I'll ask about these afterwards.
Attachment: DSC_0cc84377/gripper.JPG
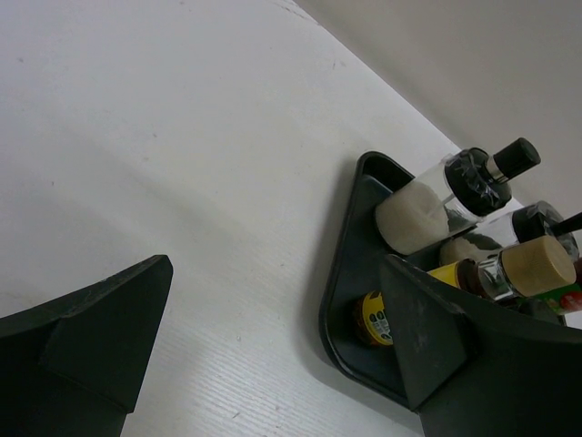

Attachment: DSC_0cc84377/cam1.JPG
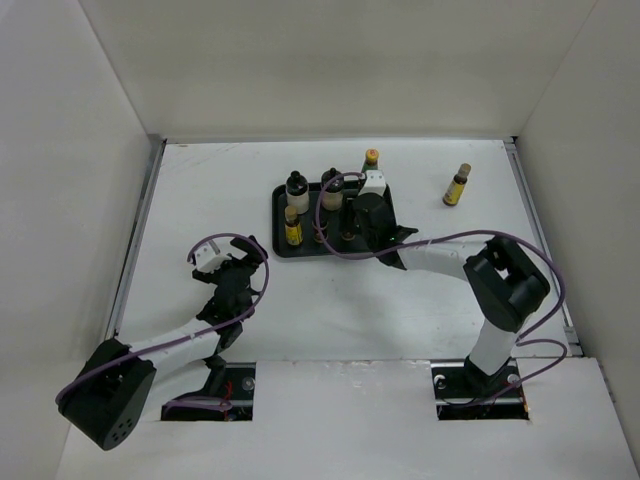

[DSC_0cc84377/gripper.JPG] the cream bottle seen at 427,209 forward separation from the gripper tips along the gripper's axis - 12.6 cm
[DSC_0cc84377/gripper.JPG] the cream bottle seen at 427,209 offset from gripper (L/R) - right 13.2 cm
